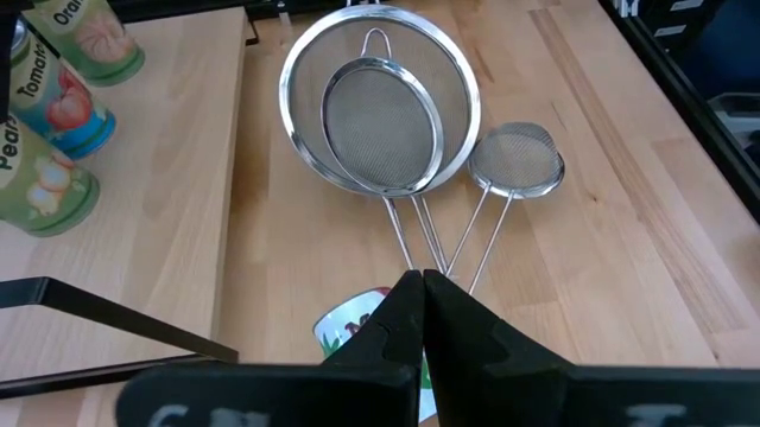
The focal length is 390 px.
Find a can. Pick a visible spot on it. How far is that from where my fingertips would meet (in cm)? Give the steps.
Where the fingertips would meet: at (419, 284), depth ~ 11.0 cm
Can: at (49, 189), depth ~ 29.1 cm
Ahead = object depth - fingertip depth = 29.1 - 11.0 = 18.1 cm
Right of the fingertips ~ -26.6 cm
Down from the fingertips ~ -4.1 cm
Total distance = sqrt(ahead**2 + right**2 + down**2) = sqrt(18.1**2 + (-26.6)**2 + (-4.1)**2) = 32.4 cm
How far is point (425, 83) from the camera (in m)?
0.36
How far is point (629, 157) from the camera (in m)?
0.37
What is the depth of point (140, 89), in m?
0.39
